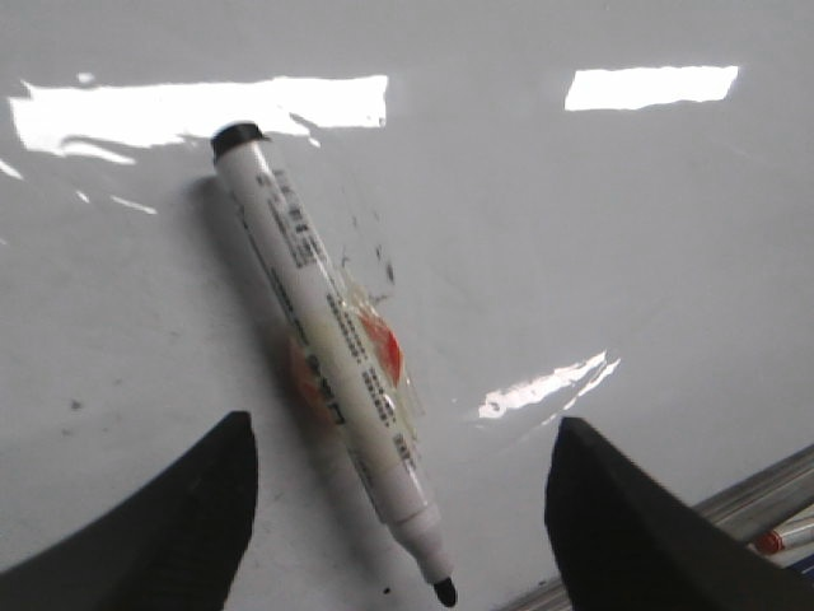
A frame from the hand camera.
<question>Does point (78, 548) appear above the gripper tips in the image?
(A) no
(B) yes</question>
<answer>(A) no</answer>
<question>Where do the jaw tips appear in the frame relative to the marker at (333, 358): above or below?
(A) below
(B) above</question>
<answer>(A) below</answer>
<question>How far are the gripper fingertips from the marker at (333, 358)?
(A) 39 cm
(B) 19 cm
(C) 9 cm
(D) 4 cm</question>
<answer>(D) 4 cm</answer>
